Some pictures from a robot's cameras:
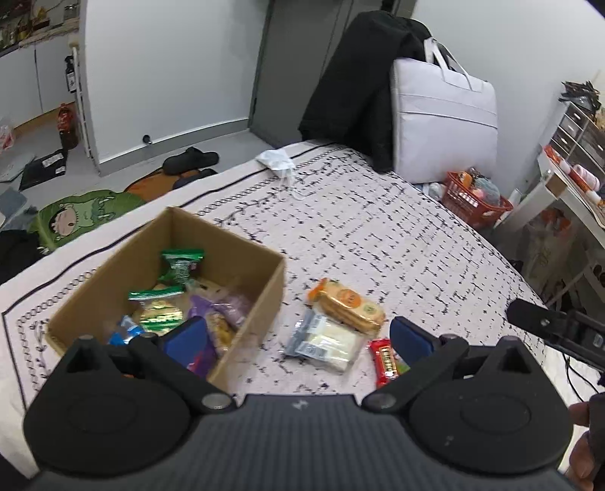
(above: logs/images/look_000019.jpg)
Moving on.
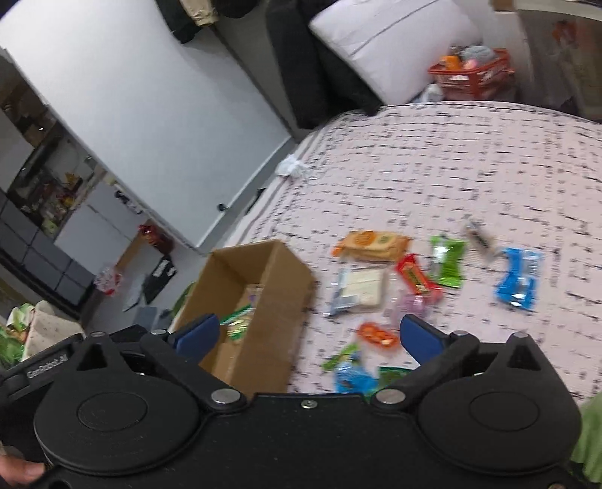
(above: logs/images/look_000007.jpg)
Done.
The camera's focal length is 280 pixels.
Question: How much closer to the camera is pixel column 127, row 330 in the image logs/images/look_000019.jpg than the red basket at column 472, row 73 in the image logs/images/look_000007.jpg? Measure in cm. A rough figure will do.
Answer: 14

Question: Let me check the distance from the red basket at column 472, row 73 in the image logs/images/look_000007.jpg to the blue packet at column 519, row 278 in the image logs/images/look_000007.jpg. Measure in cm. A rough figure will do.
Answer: 41

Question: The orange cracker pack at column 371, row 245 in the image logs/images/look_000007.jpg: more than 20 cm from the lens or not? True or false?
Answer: true

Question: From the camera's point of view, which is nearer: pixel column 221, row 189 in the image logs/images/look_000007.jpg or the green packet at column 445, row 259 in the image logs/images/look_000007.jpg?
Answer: green packet at column 445, row 259 in the image logs/images/look_000007.jpg

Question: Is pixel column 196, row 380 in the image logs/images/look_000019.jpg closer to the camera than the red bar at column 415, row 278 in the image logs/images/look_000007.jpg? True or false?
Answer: true

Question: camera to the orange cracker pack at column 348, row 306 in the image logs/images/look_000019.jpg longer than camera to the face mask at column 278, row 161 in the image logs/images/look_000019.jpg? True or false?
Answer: false

